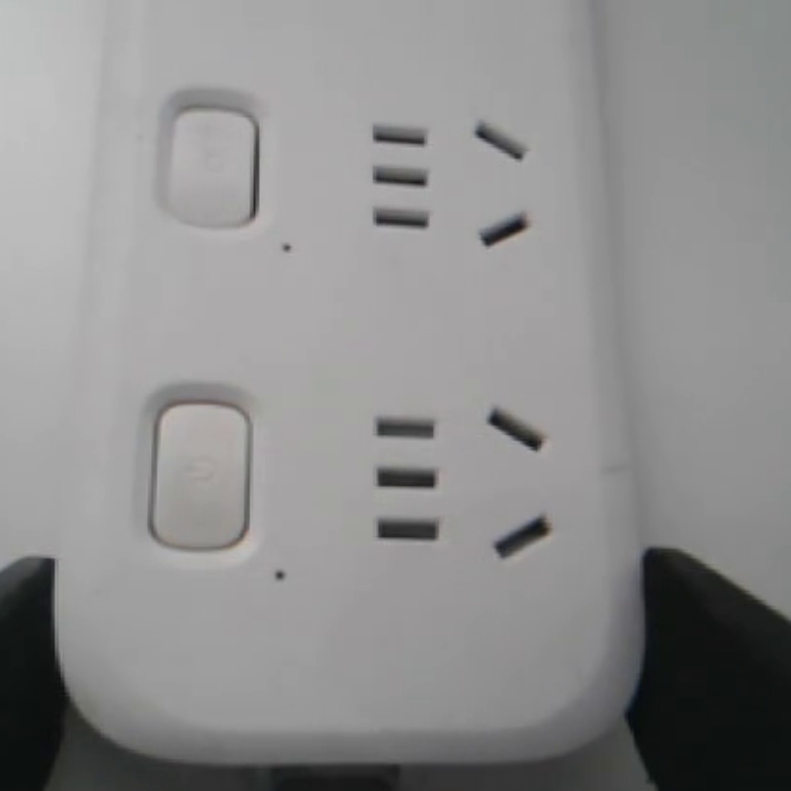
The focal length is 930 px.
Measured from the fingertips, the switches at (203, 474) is 3.2cm away.
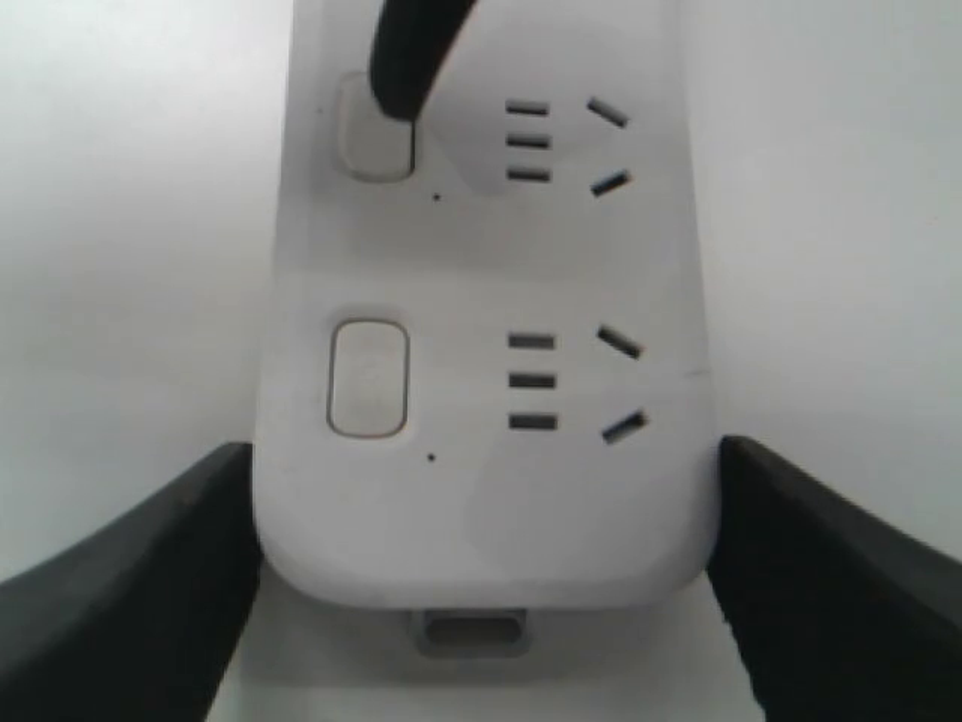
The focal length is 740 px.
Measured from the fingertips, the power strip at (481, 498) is 1.7cm away.
